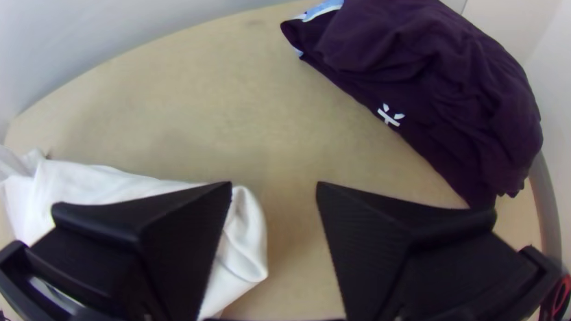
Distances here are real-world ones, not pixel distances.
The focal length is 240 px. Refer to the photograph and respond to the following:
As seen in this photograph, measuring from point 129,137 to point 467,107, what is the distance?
1.218 feet

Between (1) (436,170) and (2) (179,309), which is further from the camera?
(1) (436,170)

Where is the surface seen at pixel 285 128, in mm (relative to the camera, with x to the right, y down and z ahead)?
(0, -33, 243)

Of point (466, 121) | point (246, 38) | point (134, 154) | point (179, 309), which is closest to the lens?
point (179, 309)

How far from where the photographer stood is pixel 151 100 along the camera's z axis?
27.8 cm

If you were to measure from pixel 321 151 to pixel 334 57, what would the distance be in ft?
0.300

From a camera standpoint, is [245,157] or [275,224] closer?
[275,224]

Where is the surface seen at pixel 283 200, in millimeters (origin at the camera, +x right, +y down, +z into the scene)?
(-2, 37, 218)

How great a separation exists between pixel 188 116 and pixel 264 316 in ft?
0.765

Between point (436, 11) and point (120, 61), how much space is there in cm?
47.6

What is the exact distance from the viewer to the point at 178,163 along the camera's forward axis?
0.242 meters

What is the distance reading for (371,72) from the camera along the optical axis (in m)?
0.191

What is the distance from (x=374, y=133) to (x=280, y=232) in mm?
134

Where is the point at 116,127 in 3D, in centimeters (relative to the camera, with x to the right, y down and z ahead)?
(-23.9, -3.8, 27.1)

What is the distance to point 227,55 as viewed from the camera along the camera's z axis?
29.0 centimetres

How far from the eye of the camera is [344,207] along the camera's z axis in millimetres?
80

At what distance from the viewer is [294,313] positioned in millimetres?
180

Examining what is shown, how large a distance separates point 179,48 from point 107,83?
0.154m

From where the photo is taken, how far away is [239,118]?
253mm

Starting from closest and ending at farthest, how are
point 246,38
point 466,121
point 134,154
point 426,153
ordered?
point 466,121, point 426,153, point 134,154, point 246,38

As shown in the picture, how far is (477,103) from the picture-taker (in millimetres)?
133

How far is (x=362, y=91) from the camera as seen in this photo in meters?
0.222

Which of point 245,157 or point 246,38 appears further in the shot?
point 246,38
